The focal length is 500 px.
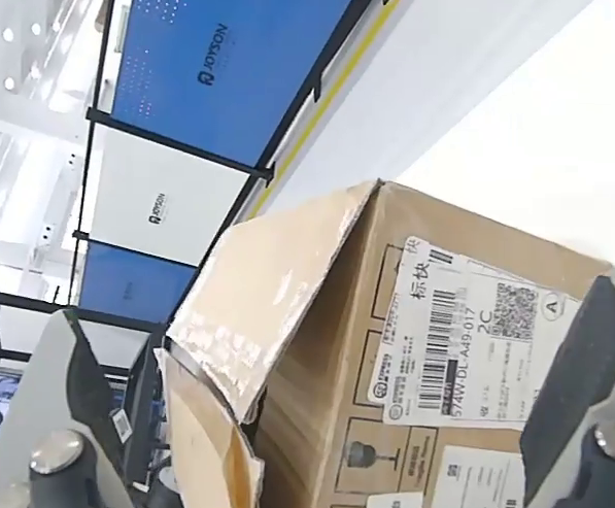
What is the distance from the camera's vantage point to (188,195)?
316.6 centimetres

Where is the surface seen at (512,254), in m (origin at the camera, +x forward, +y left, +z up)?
(0.250, -0.103, -0.004)

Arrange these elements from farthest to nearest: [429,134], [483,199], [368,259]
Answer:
[429,134] > [483,199] > [368,259]

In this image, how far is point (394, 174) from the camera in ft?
6.073

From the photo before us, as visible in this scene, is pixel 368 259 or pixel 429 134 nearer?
pixel 368 259

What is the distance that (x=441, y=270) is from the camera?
0.235 m

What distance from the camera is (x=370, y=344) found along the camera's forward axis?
22.3cm

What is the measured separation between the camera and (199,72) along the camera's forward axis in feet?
8.435

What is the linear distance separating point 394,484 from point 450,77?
64.32 inches

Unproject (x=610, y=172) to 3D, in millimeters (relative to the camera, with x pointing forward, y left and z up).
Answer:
(289, -182, 46)

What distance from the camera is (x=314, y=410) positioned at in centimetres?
23.0

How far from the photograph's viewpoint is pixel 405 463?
0.228 meters

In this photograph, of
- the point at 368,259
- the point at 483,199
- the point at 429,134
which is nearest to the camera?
the point at 368,259

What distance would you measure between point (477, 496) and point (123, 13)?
2.618 metres

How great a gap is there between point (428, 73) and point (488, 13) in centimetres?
31.2

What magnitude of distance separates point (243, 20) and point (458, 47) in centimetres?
116.4

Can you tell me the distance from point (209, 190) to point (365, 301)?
9.887 ft

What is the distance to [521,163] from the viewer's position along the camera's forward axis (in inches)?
14.39

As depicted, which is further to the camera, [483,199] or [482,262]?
[483,199]

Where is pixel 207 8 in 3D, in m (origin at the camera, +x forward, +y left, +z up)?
(2.330, 0.479, 1.097)

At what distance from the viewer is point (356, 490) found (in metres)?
0.220

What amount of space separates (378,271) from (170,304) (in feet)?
13.399
